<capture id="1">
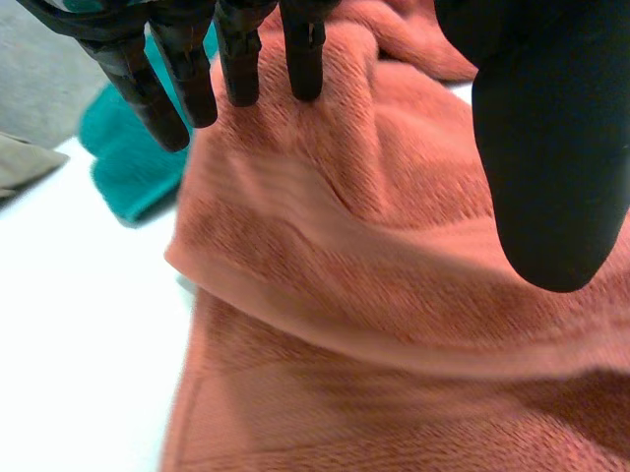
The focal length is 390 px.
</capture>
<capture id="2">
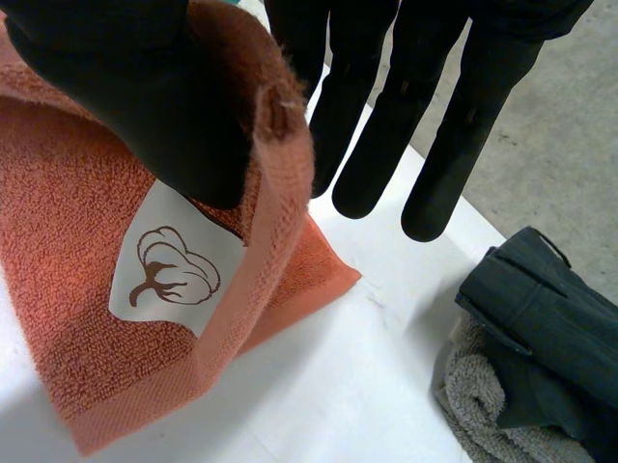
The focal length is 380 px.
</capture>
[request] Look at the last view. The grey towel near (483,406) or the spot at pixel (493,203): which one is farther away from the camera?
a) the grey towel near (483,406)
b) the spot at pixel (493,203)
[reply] b) the spot at pixel (493,203)
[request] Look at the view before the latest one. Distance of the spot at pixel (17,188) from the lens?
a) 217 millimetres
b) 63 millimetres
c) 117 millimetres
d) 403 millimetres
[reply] d) 403 millimetres
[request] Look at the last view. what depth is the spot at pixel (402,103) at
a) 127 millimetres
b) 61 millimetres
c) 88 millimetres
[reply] a) 127 millimetres
